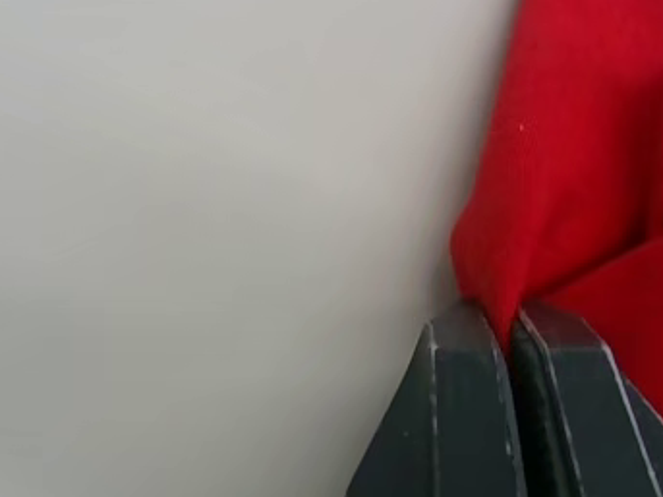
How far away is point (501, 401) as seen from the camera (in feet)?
0.22

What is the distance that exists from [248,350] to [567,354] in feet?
0.14

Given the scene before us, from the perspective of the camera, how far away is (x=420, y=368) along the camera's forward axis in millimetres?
72

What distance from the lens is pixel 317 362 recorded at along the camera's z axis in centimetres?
10.0

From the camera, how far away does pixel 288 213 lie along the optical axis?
0.12 metres

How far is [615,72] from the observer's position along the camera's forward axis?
139 millimetres

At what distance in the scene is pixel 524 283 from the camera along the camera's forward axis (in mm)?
97

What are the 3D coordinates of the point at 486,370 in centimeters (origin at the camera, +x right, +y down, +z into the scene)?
(1.4, 1.1, 7.0)

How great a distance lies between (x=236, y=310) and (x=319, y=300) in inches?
0.45

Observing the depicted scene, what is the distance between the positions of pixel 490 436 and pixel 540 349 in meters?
0.01

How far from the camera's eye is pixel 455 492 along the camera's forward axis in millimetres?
59

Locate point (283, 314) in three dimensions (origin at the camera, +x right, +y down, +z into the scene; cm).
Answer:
(-0.6, 0.9, 10.4)

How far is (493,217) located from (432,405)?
0.04 m

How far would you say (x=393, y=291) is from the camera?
109 mm

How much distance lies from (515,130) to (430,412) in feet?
0.20

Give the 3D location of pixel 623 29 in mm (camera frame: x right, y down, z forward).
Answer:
(62, -46, 156)

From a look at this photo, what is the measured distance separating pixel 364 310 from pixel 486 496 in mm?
49

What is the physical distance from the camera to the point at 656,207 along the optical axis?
4.09 inches
